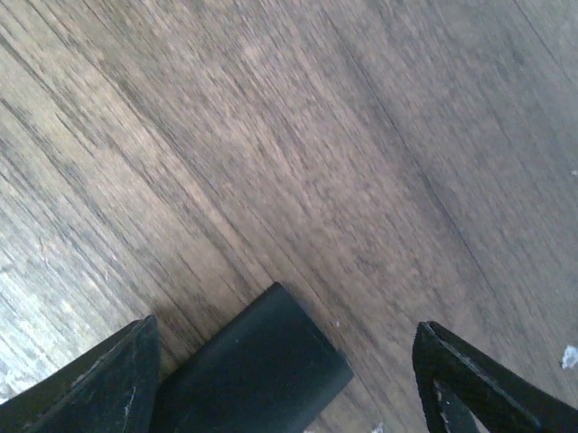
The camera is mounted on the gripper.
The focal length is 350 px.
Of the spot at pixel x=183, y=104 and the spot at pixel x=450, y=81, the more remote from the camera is the spot at pixel x=450, y=81.
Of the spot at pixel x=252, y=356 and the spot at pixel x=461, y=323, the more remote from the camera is the spot at pixel x=461, y=323.
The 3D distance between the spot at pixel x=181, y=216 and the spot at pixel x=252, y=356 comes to 4.5 cm.
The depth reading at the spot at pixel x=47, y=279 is 9.4 cm.
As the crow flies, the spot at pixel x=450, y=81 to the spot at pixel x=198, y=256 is 10.7 cm.
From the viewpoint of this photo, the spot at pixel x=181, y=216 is 10.3 cm away.
